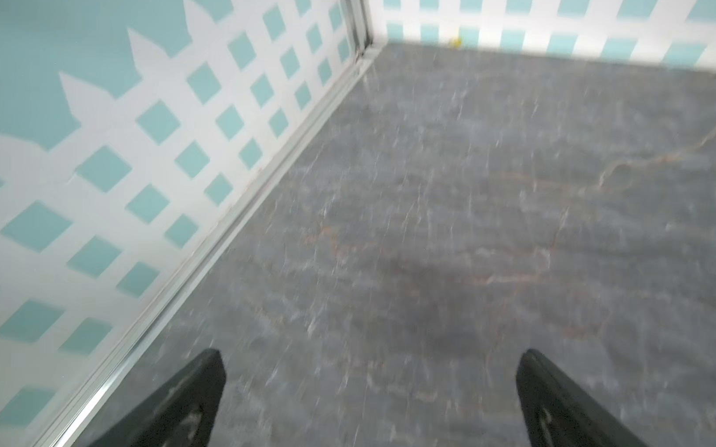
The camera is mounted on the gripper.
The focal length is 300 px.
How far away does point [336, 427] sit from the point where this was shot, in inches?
It's about 8.0 inches away.

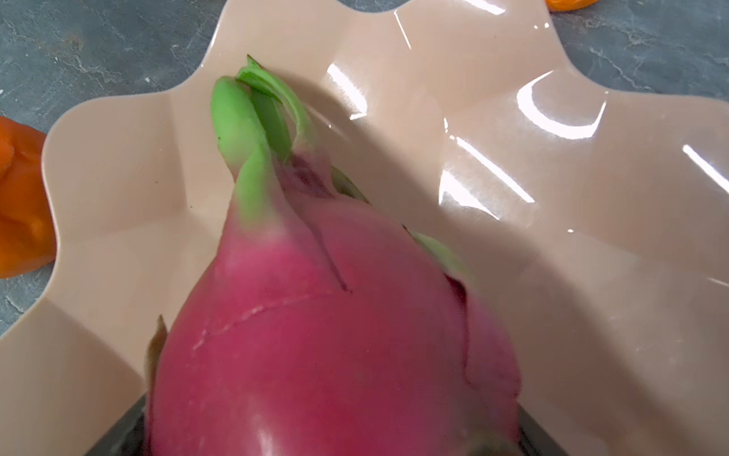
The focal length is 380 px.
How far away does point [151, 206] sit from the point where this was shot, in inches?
It's about 6.2 inches away.

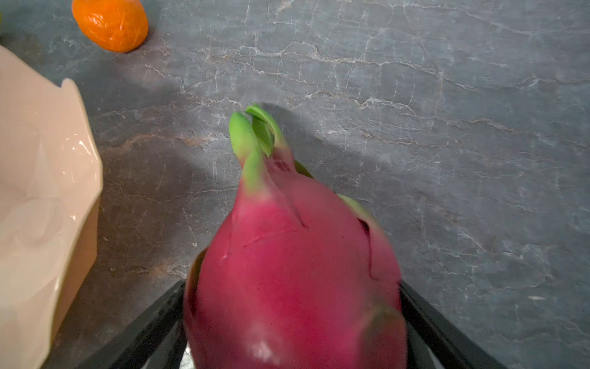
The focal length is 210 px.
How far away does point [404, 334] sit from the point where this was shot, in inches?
It's about 2.7 inches away.

